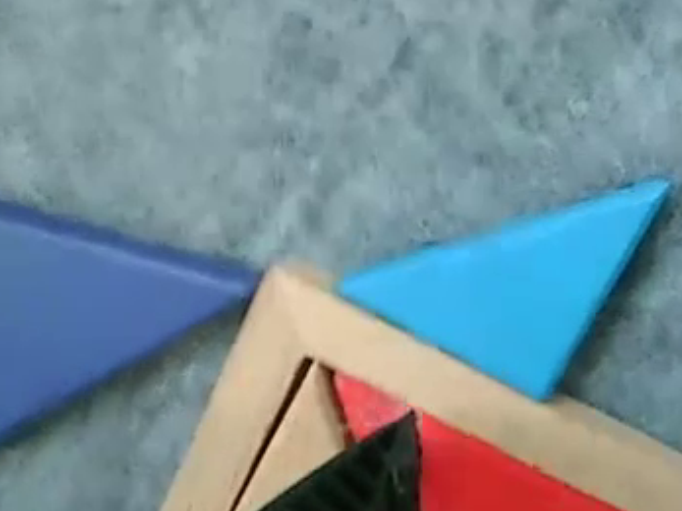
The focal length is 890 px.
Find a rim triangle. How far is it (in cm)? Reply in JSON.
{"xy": [510, 283], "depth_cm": 12.0}
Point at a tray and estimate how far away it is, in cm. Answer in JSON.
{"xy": [264, 382], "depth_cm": 12.7}
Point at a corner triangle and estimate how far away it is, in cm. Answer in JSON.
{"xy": [28, 323], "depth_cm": 12.6}
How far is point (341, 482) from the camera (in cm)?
11.0
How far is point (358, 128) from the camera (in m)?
0.12
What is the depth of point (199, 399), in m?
0.14
